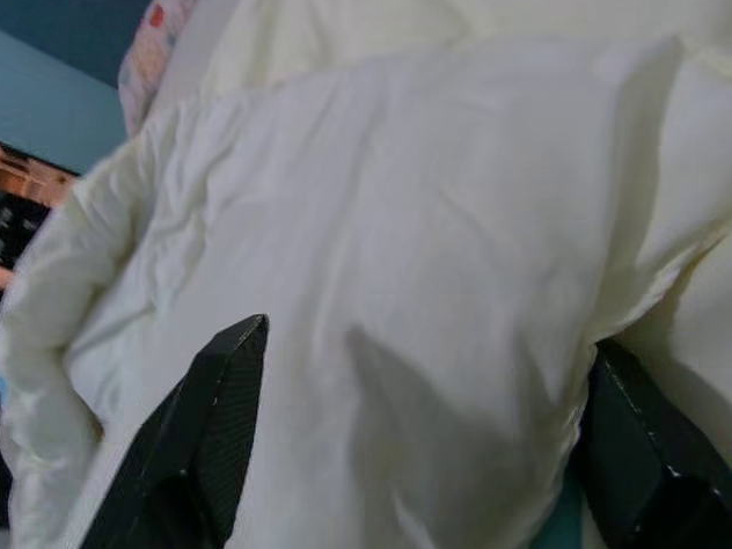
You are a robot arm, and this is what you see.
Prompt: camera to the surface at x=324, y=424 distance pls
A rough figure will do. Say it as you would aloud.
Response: one hundred eighteen millimetres

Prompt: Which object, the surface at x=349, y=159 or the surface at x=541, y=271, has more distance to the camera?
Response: the surface at x=349, y=159

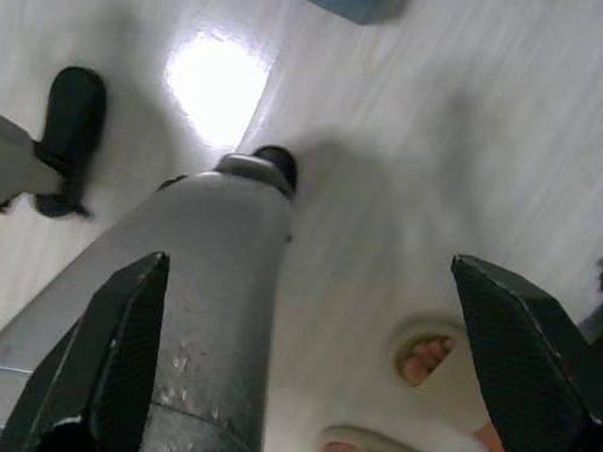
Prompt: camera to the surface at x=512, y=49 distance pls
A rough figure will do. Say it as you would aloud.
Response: five hundred twenty-eight millimetres

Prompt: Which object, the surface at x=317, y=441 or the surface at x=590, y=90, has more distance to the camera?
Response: the surface at x=317, y=441

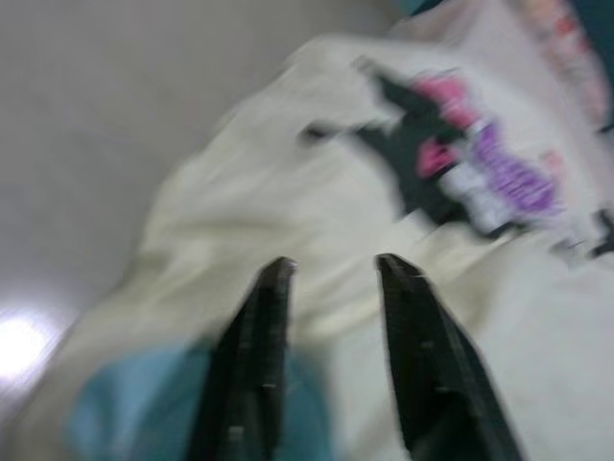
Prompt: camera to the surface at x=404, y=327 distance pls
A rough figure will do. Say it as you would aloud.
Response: eighty-eight millimetres

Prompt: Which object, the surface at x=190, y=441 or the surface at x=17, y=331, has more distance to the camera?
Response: the surface at x=17, y=331

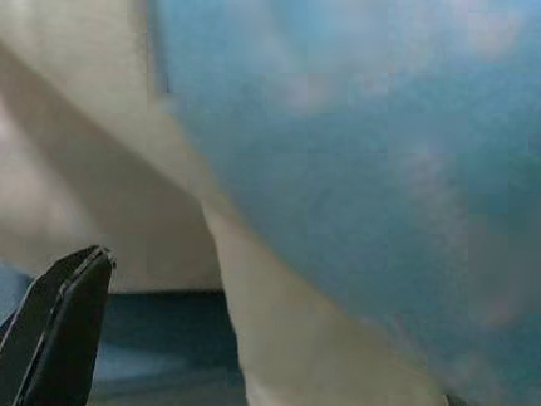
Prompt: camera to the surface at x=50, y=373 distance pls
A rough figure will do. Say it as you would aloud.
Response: seventy-three millimetres

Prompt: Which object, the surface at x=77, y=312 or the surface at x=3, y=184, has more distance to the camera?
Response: the surface at x=3, y=184

